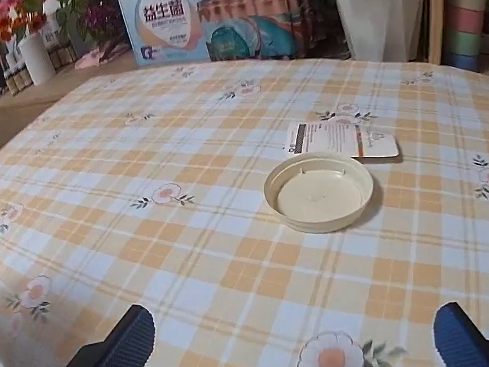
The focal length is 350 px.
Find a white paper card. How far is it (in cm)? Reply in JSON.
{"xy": [341, 140], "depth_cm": 34.5}
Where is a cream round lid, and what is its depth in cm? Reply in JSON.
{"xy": [319, 190], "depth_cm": 31.3}
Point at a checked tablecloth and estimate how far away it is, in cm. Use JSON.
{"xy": [465, 257], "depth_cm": 24.2}
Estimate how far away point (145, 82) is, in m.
0.604
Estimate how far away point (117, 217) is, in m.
0.318
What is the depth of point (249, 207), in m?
0.307
